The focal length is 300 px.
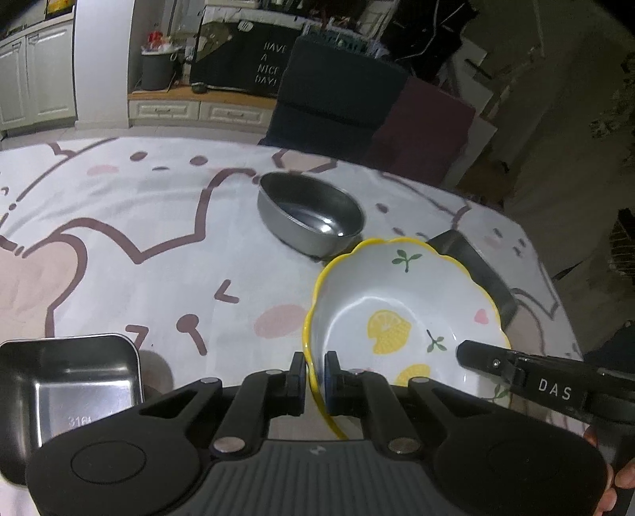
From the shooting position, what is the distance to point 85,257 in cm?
22.5

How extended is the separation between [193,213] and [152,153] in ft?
0.462

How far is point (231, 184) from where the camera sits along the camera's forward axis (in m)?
0.333

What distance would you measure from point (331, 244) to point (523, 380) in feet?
0.687

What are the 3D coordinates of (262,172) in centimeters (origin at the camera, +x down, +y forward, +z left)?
(-15.3, 36.1, 7.1)

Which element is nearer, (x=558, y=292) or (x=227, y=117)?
(x=227, y=117)

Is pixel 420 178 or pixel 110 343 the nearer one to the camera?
pixel 110 343

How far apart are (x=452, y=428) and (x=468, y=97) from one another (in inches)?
89.51

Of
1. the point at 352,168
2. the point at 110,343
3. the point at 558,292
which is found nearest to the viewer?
the point at 110,343

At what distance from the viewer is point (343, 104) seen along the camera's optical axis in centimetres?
86.6

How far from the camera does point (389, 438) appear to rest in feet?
0.204

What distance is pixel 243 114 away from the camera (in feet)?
5.308

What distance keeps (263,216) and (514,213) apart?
2970 millimetres

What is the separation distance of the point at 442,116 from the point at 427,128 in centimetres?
13.7

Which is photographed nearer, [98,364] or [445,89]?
[98,364]

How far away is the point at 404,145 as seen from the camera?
1683 mm

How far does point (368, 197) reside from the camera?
1.326ft

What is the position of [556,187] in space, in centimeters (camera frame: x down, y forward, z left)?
(-91.4, 186.9, -211.8)

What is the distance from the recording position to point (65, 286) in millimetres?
203

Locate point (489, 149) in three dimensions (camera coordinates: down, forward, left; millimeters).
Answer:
(-1432, 2387, -1753)

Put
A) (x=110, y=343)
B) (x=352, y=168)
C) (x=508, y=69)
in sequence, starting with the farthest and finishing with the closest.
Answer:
1. (x=508, y=69)
2. (x=352, y=168)
3. (x=110, y=343)

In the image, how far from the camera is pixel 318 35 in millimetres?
1225

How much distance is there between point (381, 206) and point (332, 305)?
0.263m
